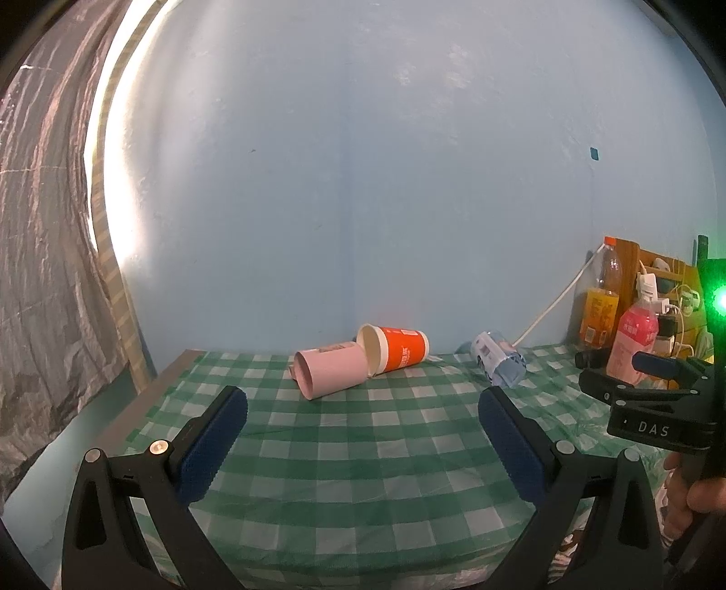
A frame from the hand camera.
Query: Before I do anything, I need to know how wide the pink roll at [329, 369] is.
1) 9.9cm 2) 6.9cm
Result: 2)
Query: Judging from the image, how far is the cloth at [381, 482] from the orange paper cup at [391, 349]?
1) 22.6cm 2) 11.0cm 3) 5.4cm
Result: 1)
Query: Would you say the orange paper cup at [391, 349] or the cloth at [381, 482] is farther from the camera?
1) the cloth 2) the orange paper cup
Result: 2)
